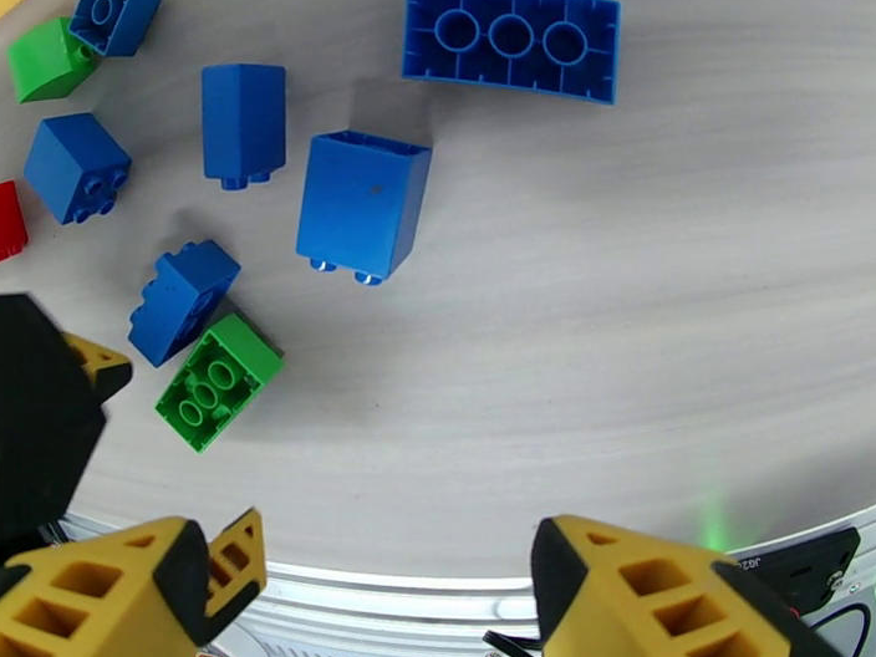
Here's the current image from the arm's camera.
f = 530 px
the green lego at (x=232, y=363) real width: 0.032 m
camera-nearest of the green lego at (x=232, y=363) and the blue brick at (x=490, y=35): The blue brick
